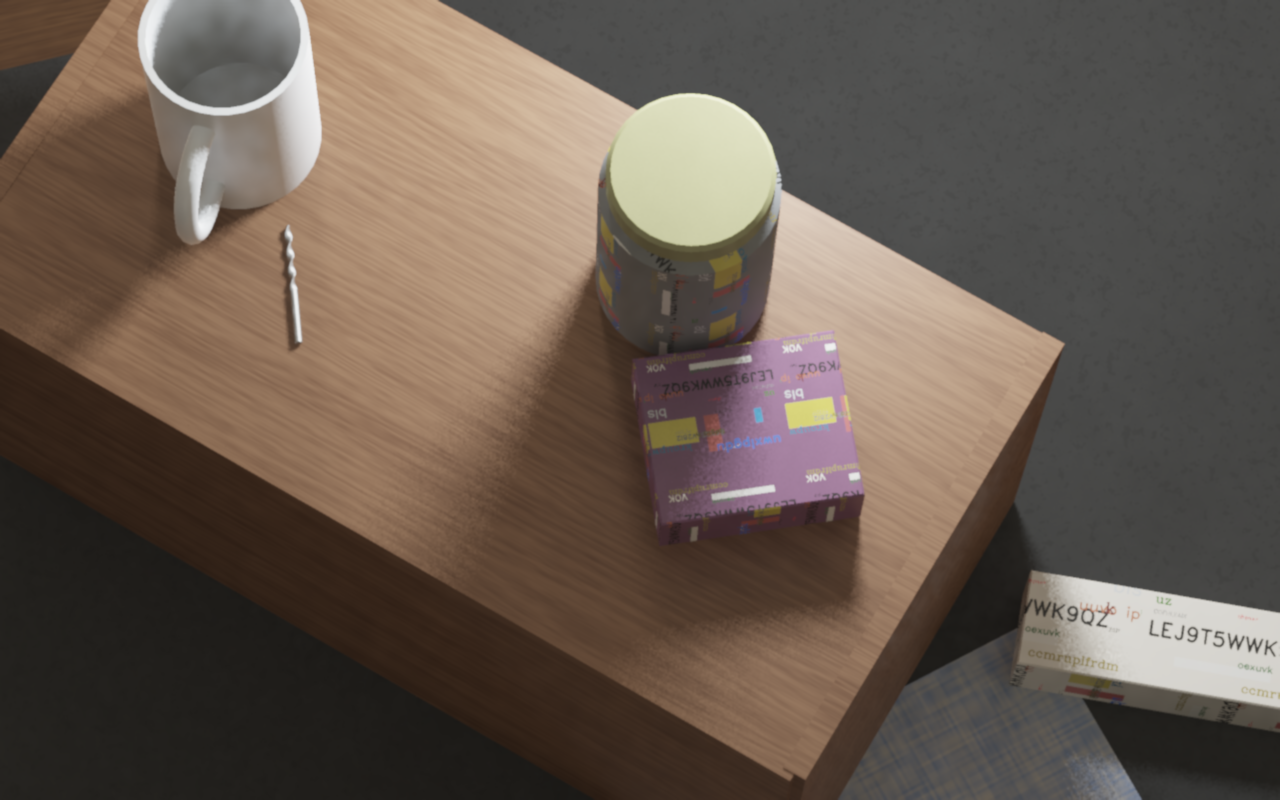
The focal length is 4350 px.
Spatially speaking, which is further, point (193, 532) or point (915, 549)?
point (193, 532)

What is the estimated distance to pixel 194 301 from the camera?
1.857 metres

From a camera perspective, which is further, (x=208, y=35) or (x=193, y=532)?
(x=193, y=532)

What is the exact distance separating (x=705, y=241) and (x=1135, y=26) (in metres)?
0.477

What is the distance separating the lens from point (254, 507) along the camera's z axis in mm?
1881

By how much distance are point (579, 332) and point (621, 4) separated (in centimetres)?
33.2

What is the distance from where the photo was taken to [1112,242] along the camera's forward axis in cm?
210.5

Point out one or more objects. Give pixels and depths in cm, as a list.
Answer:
- mug [230,74]: 188.8 cm

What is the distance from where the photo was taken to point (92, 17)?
311.8 cm

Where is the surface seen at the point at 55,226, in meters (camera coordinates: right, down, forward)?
(-0.251, -0.075, 1.867)

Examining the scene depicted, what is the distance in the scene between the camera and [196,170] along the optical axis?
1.783 m

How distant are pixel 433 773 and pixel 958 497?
0.319 meters

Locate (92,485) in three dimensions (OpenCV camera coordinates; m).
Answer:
(-0.253, 0.040, 2.009)

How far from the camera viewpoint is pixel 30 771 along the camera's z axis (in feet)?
6.584

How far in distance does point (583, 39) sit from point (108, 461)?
34.7cm

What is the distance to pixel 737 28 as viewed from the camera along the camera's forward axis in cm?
213.9

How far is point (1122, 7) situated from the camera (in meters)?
2.147
